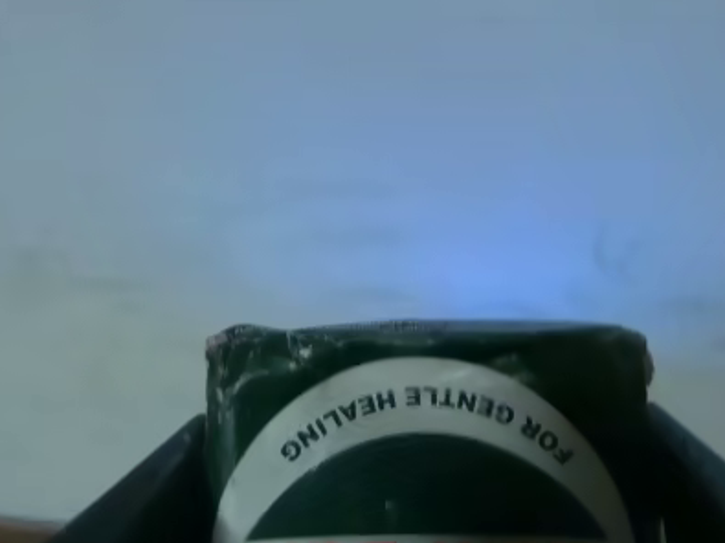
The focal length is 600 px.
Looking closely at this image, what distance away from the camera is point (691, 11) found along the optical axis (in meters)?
0.128

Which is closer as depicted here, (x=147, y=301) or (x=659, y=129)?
(x=659, y=129)

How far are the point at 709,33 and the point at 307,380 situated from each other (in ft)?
0.408

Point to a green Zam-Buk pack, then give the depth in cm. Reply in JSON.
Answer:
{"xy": [423, 375], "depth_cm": 7.0}

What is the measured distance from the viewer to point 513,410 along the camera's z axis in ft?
0.226

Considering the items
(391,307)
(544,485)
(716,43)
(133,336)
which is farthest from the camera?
(133,336)

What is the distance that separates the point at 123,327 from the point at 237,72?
0.311 feet

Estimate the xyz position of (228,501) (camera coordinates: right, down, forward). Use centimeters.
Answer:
(-1.6, 2.8, 7.4)

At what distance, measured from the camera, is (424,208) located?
0.536 ft

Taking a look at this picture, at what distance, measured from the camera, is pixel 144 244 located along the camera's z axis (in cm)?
18.8

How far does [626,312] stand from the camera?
0.545 ft

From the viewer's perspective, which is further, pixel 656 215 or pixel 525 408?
pixel 656 215

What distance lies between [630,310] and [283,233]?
0.103 meters

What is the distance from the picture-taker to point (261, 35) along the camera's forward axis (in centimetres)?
15.4

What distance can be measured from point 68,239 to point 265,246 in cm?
6.4

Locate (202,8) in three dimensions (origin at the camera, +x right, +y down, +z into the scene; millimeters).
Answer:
(-41, -68, 155)

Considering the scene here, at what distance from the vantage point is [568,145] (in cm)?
14.6

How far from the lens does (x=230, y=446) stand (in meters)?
0.074
